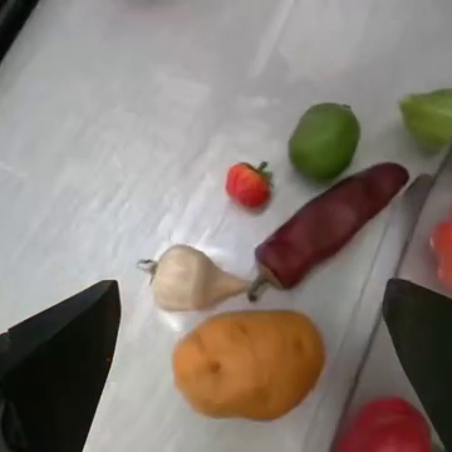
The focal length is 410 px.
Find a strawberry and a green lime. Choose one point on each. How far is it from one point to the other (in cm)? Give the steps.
Strawberry: at (247, 183), depth: about 27.6 cm
Green lime: at (324, 139), depth: about 26.4 cm
Offset across the image: about 5.6 cm
Depth offset = 27.6 - 26.4 = 1.2 cm
Straight-line distance = sqrt(offset across the image^2 + depth offset^2) = sqrt(5.6^2 + 1.2^2) = 5.7 cm
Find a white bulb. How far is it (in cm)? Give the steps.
Pixel: (187, 279)
Edge pixels: (181, 244), (209, 308)
Span in the image = sqrt((209 - 181)^2 + (308 - 244)^2) = 70 px
True span: about 4.5 cm
Depth = focal length * true span / span in the image = 410 * 4.5 / 70 = 26.4 cm
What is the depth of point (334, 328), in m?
0.281
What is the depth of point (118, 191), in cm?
31.3
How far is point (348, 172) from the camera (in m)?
0.300
